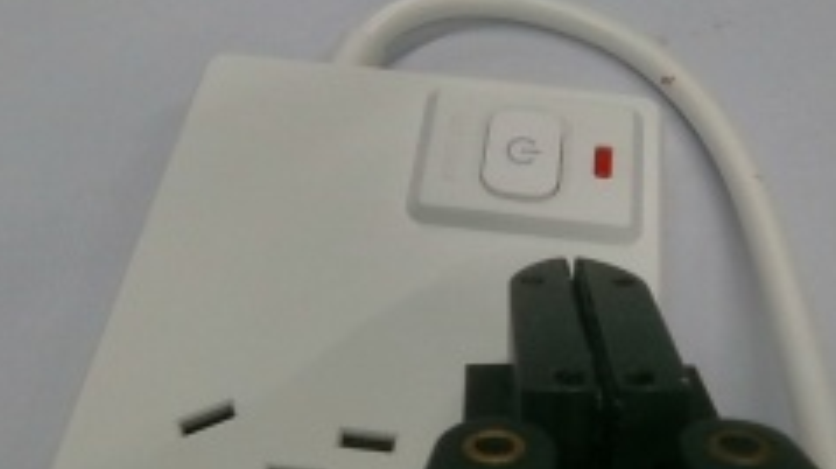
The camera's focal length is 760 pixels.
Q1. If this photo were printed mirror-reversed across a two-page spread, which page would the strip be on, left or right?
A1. right

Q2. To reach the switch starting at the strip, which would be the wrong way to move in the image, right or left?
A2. left

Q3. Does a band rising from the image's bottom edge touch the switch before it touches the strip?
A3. no

